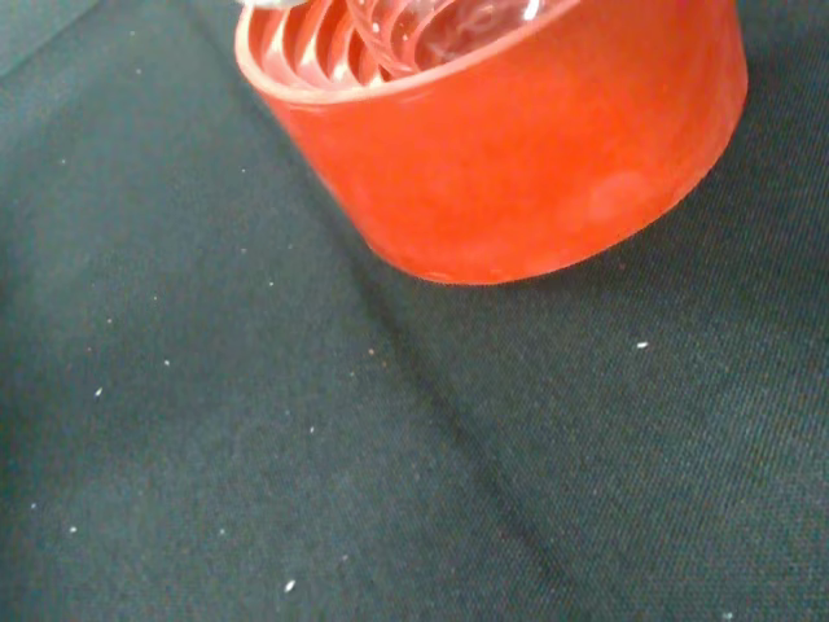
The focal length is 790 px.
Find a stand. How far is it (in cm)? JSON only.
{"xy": [520, 143], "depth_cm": 13.1}
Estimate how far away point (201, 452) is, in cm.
16.6
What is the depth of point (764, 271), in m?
0.135
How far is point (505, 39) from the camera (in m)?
0.120
